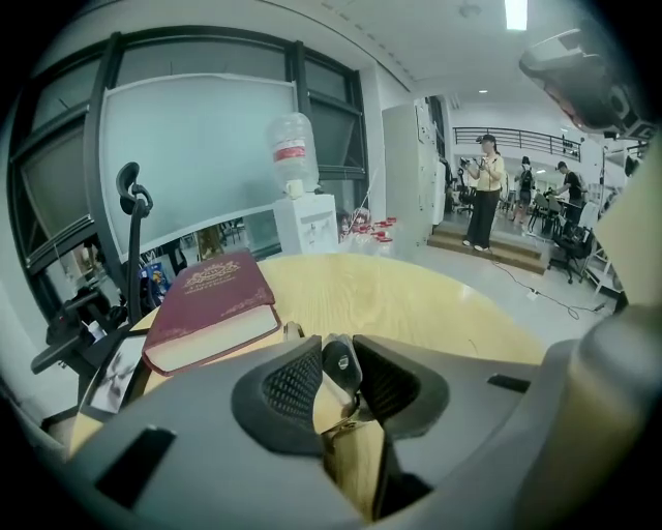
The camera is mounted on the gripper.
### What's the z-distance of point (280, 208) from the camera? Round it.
0.9 meters

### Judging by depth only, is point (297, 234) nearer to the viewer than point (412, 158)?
Yes

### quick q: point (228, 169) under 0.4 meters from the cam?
No

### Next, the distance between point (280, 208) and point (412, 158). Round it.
1.5 meters

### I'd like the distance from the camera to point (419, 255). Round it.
1.9 meters

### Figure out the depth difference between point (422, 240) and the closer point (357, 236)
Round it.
0.4 meters

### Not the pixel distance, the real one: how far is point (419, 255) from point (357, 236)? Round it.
1.0 meters

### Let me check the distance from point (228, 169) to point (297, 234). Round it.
0.8 meters

